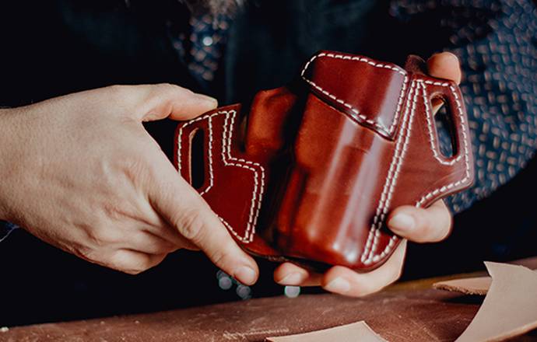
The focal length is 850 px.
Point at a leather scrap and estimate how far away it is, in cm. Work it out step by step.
Pixel: (466, 285)
Edges: (433, 286), (489, 284)
Size in pixels = sqrt((489 - 433)**2 + (286 - 284)**2) = 56 px
Actual size ~ 3.8 cm
Depth = focal length * actual size / size in pixels = 850 * 3.8 / 56 = 57.7 cm
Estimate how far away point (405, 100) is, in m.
0.490
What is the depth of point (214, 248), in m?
0.495
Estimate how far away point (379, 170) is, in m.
0.484
